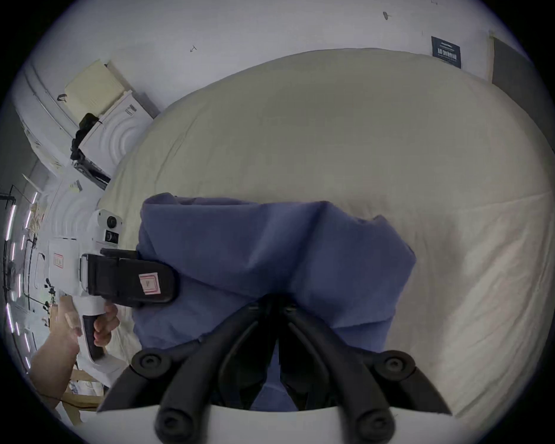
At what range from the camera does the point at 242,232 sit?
4.38 inches

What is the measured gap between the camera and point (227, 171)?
19.3 cm

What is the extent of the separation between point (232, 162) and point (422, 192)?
20.6 centimetres

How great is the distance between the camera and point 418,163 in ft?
0.385

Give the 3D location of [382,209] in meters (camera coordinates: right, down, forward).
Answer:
(0.082, -0.010, 0.115)

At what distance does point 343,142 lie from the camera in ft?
0.512

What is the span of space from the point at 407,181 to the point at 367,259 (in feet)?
0.291

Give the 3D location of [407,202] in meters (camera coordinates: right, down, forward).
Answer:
(0.105, -0.016, 0.110)

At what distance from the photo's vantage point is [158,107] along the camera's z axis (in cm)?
92.7

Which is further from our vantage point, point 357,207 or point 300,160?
point 300,160

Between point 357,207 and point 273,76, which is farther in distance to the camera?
point 273,76

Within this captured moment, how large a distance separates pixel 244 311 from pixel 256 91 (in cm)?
42.3

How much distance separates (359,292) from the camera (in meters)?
0.084

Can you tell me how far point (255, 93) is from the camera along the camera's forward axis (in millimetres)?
307

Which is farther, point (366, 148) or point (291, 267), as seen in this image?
point (366, 148)

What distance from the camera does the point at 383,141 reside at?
0.141 metres

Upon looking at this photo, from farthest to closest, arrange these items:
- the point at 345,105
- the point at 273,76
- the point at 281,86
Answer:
the point at 273,76
the point at 281,86
the point at 345,105

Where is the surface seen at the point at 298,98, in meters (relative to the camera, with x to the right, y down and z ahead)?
(0.035, -0.205, 0.230)

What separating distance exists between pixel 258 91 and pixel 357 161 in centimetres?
31.9

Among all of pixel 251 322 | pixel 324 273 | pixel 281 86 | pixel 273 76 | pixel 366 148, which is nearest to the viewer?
pixel 251 322

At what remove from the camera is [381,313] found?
8.1cm

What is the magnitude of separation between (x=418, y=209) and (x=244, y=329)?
146 millimetres

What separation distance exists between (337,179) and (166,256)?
0.164 metres
